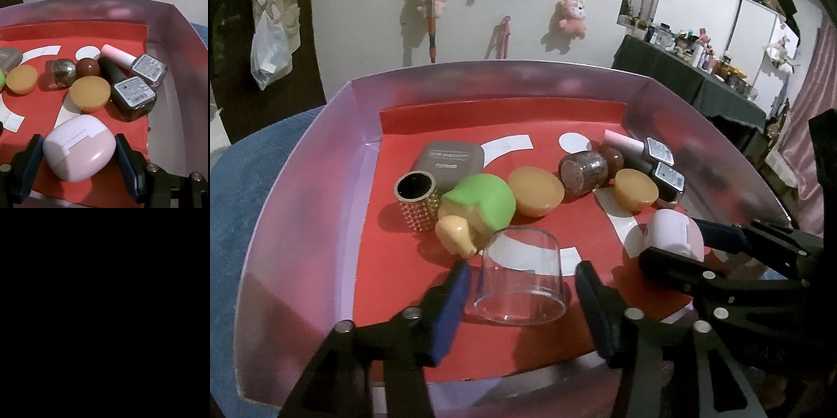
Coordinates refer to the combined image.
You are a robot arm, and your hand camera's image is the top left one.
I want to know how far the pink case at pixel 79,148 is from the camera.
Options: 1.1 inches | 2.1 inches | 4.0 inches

4.0 inches

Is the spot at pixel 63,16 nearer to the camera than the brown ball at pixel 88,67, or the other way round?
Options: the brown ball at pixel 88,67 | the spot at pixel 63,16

the brown ball at pixel 88,67

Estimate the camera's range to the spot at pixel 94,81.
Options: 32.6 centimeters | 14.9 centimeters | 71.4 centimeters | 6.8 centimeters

14.9 centimeters

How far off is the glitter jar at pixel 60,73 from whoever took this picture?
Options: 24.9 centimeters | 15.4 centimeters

15.4 centimeters

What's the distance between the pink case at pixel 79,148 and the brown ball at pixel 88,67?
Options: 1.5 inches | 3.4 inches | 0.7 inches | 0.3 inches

3.4 inches

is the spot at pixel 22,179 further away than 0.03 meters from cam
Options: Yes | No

Yes

